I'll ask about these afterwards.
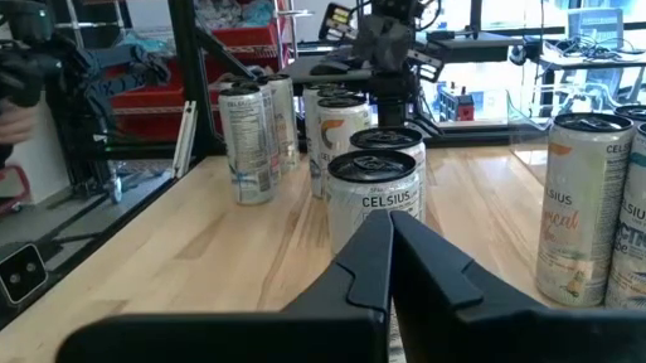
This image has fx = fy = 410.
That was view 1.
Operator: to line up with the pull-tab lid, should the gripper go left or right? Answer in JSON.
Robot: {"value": "right"}
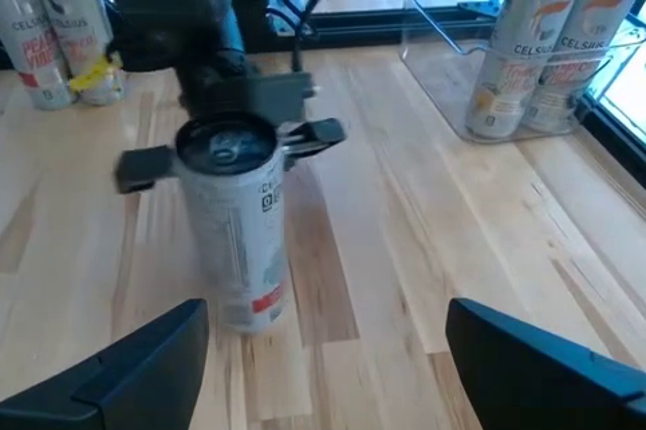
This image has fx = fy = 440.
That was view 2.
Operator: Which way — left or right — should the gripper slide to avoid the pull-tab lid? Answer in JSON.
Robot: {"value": "right"}
